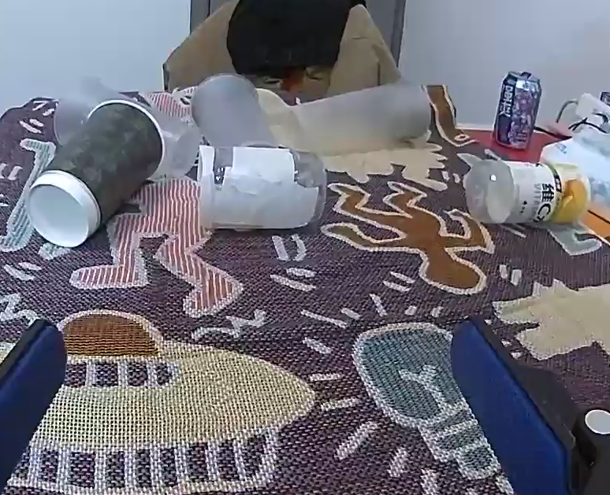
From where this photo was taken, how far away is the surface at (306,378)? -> Somewhere near 28.0 cm.
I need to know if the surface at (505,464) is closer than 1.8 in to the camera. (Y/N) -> N
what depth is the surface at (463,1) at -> Depth: 149.0 cm.
